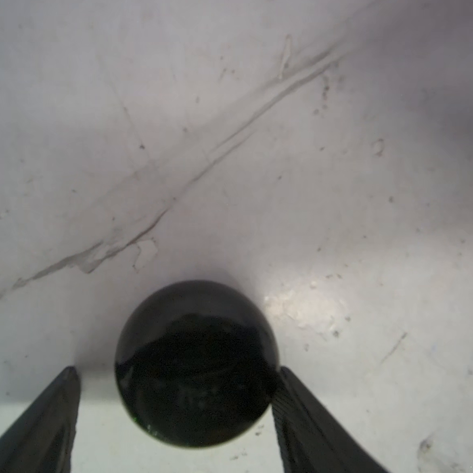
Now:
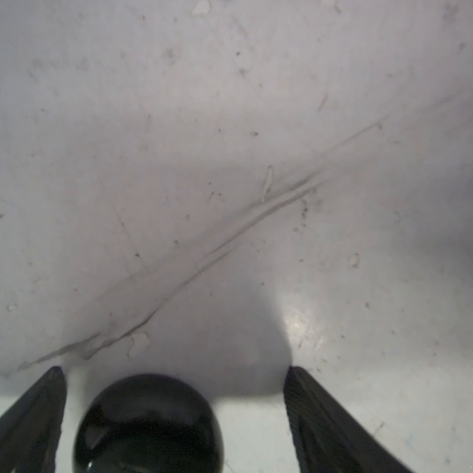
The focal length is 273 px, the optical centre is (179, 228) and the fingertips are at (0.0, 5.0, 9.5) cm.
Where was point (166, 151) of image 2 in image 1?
[173, 18]
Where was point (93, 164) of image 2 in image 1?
[89, 36]
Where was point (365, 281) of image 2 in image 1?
[389, 171]
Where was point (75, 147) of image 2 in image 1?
[69, 14]
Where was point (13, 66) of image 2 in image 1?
out of view
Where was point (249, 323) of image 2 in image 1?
[266, 224]
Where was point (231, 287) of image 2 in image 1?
[246, 182]
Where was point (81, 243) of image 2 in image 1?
[79, 134]
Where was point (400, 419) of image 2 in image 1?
[422, 328]
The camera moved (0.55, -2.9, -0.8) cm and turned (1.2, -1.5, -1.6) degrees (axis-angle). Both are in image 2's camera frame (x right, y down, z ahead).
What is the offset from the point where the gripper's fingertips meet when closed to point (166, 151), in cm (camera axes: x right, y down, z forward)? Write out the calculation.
Same point in image 1: (173, 18)
Lens distortion: small
Without the rotation = (173, 18) rotated by (-1.2, 1.5, 1.6) degrees = (186, 27)
Disparity in y = 27 − 151 = -124 px
Pixels from centre = 27 − 228 = -201 px
Depth = (focal length × move down − pixels from centre × move ahead) ÷ disparity = (273 × (-2.9) − (-201) × (-0.8)) ÷ (-124) = (-791.7 − 160.8) ÷ (-124) = -952.5 ÷ (-124) = 7.7 cm
Right of the camera = (x − centre x) × depth ÷ focal length = (166 − 179) × 7.7 ÷ 273 = -0.4 cm
Down from the camera = (y − centre y) × depth ÷ focal length = (151 − 228) × 7.7 ÷ 273 = -2.2 cm
From the fingertips = (right, down, depth) − fingertips = (-0.4, -2.2, 7.7) − (0.0, 5.0, 9.5) = (-0.4, -7.2, -1.8) cm
Would closing now pinch that exact spot? no
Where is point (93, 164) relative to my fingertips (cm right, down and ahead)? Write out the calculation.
Same point in image 1: (89, 36)
Lens distortion: small
Without the rotation = (89, 36) rotated by (-1.2, 1.5, 1.6) degrees = (103, 44)
Disparity in y = 44 − 164 = -120 px
Pixels from centre = 44 − 228 = -184 px
Depth = (focal length × move down − pixels from centre × move ahead) ÷ disparity = (273 × (-2.9) − (-184) × (-0.8)) ÷ (-120) = (-791.7 − 147.2) ÷ (-120) = -938.9 ÷ (-120) = 7.8 cm
Right of the camera = (x − centre x) × depth ÷ focal length = (93 − 179) × 7.8 ÷ 273 = -2.5 cm
Down from the camera = (y − centre y) × depth ÷ focal length = (164 − 228) × 7.8 ÷ 273 = -1.8 cm
From the fingertips = (right, down, depth) − fingertips = (-2.5, -1.8, 7.8) − (0.0, 5.0, 9.5) = (-2.5, -6.8, -1.7) cm
Would closing now pinch that exact spot? no
